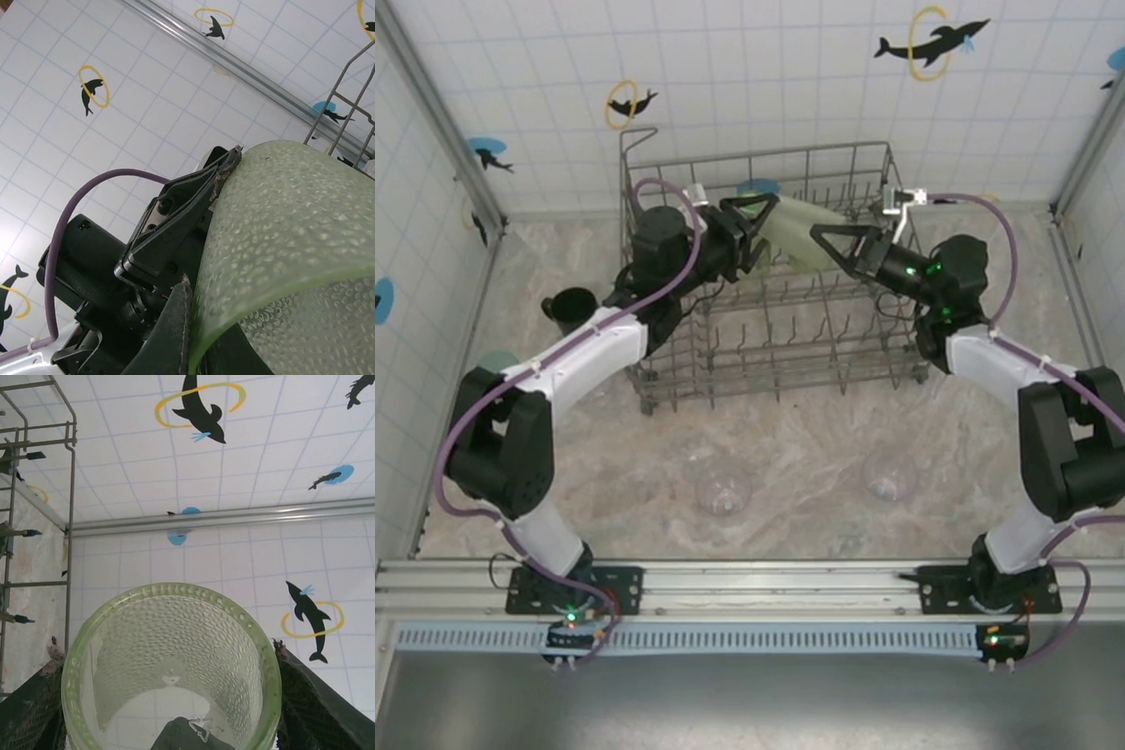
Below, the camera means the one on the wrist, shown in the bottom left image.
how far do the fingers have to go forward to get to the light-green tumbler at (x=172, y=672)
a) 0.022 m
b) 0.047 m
a
